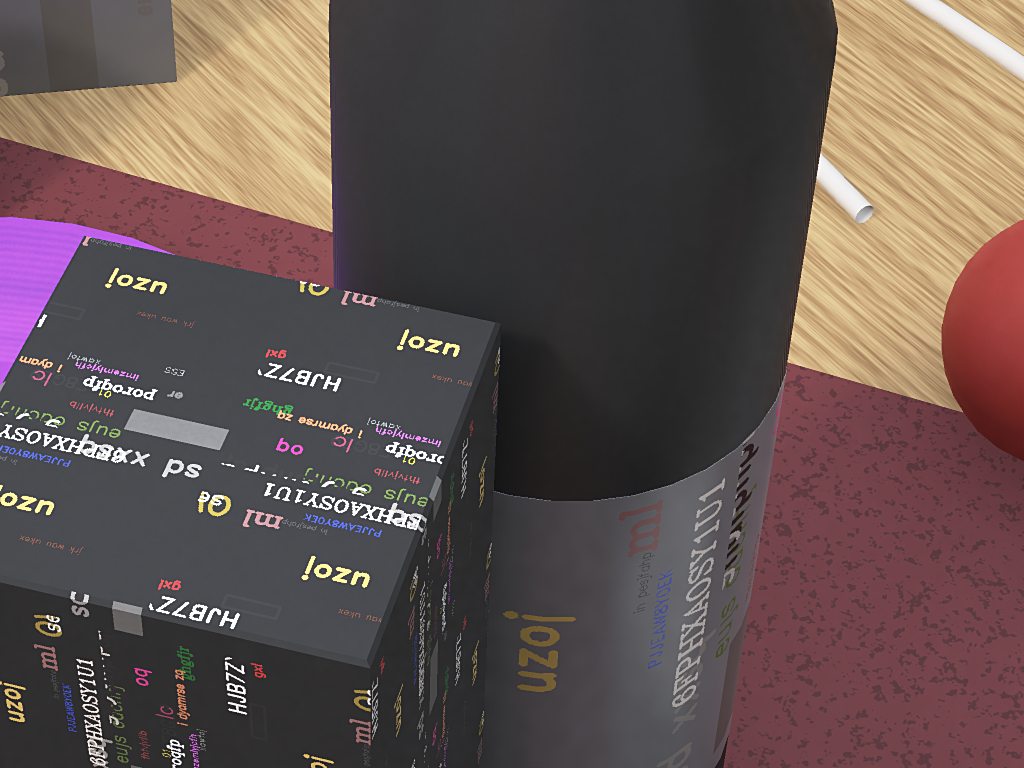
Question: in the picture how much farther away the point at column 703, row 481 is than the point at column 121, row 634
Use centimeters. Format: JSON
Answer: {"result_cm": 9.1}

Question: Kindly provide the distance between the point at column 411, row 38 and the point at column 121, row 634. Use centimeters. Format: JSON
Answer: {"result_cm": 10.8}

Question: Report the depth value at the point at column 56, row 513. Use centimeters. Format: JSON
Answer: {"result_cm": 40.5}

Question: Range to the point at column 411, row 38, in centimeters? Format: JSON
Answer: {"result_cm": 42.9}

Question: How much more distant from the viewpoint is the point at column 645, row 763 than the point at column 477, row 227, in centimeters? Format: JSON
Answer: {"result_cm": 11.2}

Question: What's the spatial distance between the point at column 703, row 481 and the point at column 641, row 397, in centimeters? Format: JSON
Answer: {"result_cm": 3.3}

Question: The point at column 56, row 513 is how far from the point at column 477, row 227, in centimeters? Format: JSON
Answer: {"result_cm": 8.5}

